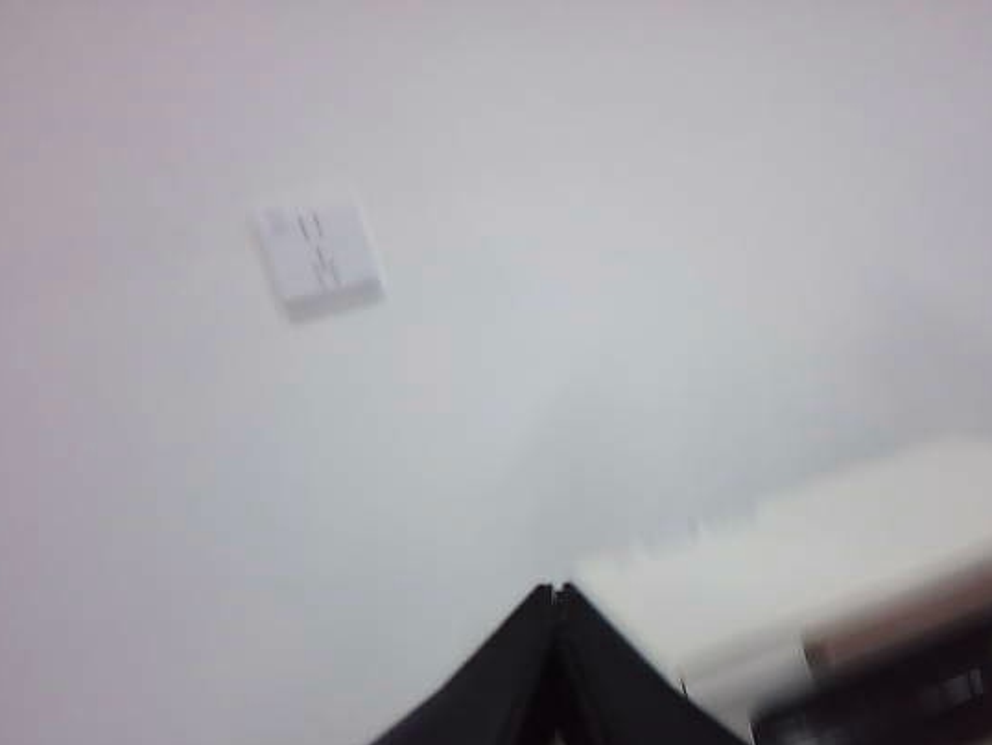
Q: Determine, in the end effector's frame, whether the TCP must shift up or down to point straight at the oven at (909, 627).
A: Shift down.
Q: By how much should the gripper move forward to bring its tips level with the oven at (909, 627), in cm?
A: Still 32.3 centimetres.
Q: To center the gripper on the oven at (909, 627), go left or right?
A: I'd say right.
